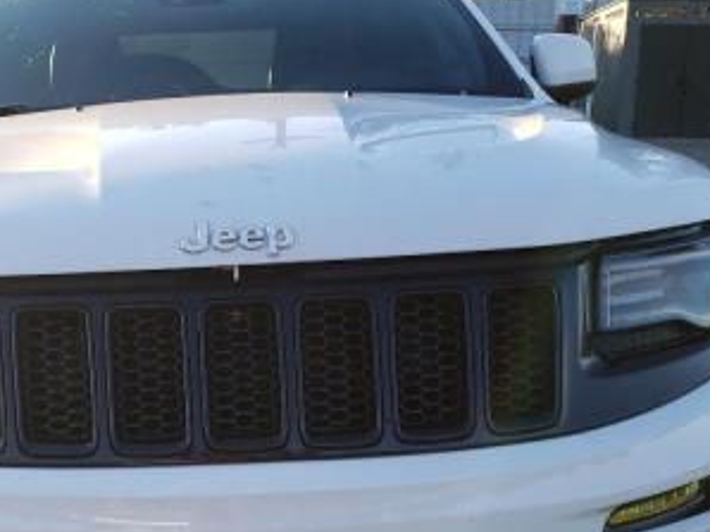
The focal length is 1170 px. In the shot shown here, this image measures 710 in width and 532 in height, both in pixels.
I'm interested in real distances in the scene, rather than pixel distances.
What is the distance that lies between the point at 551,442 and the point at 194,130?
3.23 feet

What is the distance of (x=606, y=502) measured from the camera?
1.78m

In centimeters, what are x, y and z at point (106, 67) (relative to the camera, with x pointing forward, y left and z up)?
(317, 67, 54)

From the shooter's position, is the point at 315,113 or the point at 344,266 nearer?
the point at 344,266

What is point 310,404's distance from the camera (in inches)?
69.2

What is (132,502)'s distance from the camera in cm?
165

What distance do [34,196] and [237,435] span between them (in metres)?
0.52

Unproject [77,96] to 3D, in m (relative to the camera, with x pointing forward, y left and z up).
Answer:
(3.04, 0.72, 0.44)

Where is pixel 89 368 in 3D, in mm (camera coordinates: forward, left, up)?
(1729, 399, -153)

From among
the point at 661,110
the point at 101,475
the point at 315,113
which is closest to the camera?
the point at 101,475

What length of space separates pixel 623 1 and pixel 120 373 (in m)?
17.3

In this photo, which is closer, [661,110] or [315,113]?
[315,113]

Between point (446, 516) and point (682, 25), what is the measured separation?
669 inches

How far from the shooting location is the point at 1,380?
1715 mm

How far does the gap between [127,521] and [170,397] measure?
199 millimetres

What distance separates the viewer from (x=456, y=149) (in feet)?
7.11

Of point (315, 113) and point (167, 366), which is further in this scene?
point (315, 113)

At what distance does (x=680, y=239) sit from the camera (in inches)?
80.4

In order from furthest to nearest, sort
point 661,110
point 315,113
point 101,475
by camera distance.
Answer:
point 661,110, point 315,113, point 101,475

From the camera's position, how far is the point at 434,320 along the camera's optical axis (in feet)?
5.97

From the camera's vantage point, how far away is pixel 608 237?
6.29ft

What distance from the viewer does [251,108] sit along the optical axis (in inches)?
105

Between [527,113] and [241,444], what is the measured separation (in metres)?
1.30
